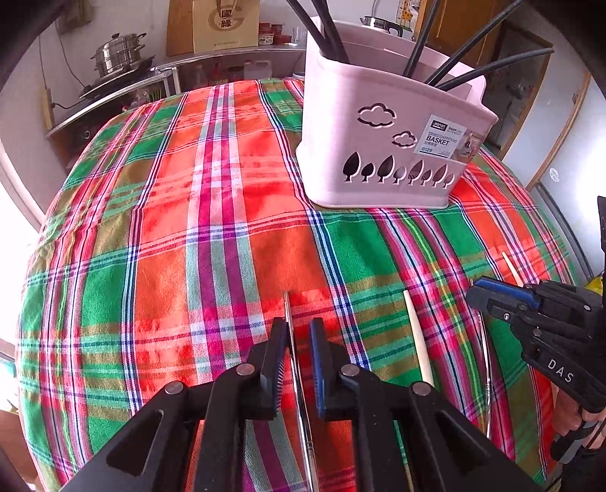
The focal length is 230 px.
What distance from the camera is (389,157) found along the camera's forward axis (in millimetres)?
146

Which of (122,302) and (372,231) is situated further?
(372,231)

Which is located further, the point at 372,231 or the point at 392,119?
the point at 372,231

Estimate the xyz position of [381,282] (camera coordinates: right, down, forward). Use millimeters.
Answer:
(53, 11, 145)

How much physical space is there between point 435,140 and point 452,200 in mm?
97

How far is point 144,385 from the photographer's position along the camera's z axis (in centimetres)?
9.9

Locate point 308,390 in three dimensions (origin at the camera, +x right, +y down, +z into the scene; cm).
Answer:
(0.5, 6.6, 11.0)

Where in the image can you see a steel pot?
(119, 52)

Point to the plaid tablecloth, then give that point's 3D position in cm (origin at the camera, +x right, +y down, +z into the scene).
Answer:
[227,226], at (-5.1, -2.7, 15.5)

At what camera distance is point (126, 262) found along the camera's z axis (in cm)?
13.4

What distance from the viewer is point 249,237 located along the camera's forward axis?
15.2cm

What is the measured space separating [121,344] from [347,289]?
14.9cm

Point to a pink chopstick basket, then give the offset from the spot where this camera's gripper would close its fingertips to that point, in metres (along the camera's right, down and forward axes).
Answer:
(378, 151), offset (0.054, -0.113, 0.009)

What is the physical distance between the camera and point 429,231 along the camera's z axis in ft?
0.56

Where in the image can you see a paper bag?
(217,22)

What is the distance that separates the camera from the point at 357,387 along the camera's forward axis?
0.07 m

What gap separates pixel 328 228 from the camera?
0.16 m

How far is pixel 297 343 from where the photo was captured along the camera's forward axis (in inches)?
4.84

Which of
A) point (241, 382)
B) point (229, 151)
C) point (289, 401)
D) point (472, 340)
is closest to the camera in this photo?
point (241, 382)

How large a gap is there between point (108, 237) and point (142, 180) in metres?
0.07

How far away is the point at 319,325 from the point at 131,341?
0.11 m

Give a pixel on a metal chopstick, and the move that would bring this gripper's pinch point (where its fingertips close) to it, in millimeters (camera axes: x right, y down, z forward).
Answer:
(289,314), offset (-6, -7, -1)
